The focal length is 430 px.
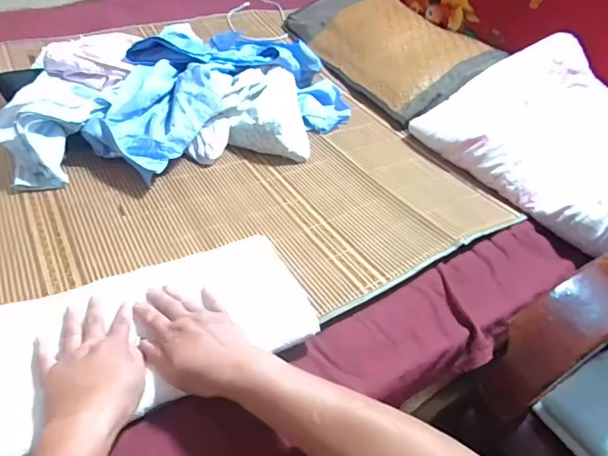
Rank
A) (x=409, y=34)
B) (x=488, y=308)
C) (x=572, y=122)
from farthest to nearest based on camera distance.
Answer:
(x=409, y=34), (x=572, y=122), (x=488, y=308)

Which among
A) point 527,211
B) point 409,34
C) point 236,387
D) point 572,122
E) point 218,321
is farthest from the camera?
point 409,34

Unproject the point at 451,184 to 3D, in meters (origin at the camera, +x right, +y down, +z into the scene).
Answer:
(0.264, -0.078, 0.782)

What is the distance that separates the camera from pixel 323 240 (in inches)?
25.51

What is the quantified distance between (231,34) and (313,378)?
848 millimetres

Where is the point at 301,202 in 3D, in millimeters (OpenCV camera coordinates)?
(-5, -43, 718)

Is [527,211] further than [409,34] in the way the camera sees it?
No

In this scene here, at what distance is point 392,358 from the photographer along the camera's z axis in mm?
531

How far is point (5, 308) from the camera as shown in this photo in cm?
46.9

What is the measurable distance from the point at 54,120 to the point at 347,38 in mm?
737

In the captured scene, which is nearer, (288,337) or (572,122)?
(288,337)

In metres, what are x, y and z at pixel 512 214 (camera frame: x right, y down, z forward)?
(0.341, -0.022, 0.718)

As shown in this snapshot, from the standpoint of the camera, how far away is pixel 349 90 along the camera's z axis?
101.6cm

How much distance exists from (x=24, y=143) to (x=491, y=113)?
0.818 metres

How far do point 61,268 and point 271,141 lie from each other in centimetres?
40.5

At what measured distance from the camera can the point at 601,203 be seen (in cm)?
66.9

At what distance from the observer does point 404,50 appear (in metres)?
1.031

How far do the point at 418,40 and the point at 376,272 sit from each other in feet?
2.317

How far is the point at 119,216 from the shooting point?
63.9cm

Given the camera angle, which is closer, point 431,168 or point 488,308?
point 488,308

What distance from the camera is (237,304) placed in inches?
20.61

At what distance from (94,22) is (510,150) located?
1.275 metres

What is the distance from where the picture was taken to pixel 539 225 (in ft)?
2.349
